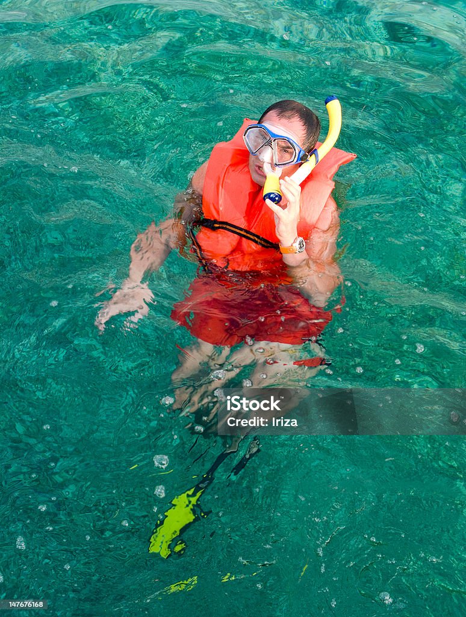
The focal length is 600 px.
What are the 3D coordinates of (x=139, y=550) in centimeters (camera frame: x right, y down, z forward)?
(-50, 130, 322)

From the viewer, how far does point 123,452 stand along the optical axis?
11.7ft

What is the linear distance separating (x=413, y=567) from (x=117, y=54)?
595cm

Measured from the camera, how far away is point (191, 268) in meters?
4.36

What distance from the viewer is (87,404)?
3750 millimetres

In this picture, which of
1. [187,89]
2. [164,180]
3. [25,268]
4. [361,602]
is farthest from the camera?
[187,89]

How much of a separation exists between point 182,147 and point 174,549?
3.68 m

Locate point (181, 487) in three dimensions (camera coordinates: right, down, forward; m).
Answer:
(-0.30, 1.03, 3.44)

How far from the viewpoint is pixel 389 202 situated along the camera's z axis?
197 inches

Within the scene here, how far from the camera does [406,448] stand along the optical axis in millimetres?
3625

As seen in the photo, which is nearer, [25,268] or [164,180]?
[25,268]

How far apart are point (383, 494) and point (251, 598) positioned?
939mm

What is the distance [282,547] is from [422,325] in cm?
189

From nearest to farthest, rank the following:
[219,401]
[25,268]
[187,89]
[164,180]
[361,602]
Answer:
1. [361,602]
2. [219,401]
3. [25,268]
4. [164,180]
5. [187,89]

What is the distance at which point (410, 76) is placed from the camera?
6.50 meters

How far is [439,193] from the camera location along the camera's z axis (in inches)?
205

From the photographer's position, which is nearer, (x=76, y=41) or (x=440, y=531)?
(x=440, y=531)

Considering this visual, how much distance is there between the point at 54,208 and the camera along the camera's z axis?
4.91 meters

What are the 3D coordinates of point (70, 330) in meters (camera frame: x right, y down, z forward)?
(-1.11, 0.15, 4.10)

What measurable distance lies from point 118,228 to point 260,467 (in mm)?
2281

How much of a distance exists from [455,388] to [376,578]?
4.61 feet

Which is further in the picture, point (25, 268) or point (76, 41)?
point (76, 41)

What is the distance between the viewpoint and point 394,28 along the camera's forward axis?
710 cm
